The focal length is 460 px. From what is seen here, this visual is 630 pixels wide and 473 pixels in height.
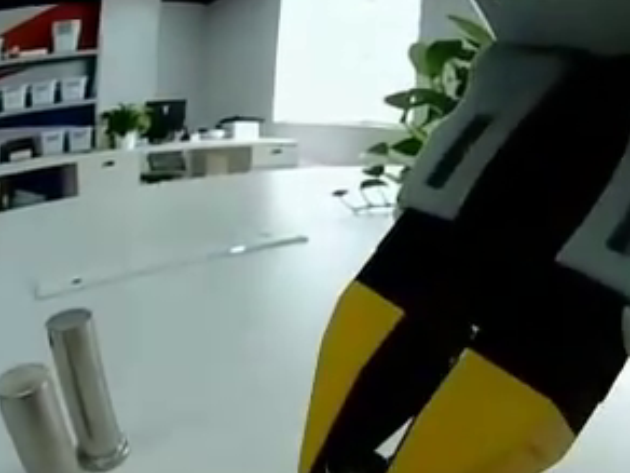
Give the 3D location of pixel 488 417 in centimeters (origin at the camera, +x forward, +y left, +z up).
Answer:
(6.9, -3.0, -3.0)

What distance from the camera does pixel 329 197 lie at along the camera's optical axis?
2.693 ft

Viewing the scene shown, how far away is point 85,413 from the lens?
154mm

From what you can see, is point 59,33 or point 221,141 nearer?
point 221,141

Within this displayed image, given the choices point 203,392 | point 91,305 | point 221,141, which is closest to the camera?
point 203,392

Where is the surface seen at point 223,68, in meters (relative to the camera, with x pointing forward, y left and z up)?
(5.182, 1.092, 2.066)

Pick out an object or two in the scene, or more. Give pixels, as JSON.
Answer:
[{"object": "bright window", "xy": [344, 18]}]

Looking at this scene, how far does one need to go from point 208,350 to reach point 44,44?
18.491 feet

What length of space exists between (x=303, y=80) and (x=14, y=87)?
3.20 metres

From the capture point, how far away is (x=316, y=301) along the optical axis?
34.5 cm

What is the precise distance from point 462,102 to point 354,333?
7.0cm

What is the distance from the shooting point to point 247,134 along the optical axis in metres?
3.96

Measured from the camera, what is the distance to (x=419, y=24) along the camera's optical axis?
2.87m

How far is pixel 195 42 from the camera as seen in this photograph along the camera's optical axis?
17.551ft

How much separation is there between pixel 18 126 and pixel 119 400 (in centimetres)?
533.3

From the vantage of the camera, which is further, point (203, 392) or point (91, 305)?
point (91, 305)

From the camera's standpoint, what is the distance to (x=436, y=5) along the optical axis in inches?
107.42

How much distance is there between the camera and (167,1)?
16.500 feet
